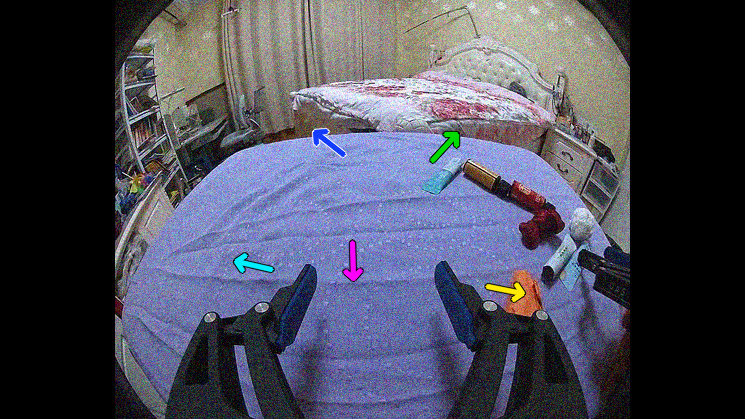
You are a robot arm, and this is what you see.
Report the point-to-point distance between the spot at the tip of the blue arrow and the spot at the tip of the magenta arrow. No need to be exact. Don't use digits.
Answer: one thousand four hundred twenty-six millimetres
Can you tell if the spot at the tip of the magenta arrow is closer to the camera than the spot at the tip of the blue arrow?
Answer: yes
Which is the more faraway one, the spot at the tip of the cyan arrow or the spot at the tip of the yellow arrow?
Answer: the spot at the tip of the cyan arrow
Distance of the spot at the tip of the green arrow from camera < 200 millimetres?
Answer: no
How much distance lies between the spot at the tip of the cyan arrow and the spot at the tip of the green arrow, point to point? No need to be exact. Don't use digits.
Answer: six hundred fifty-nine millimetres
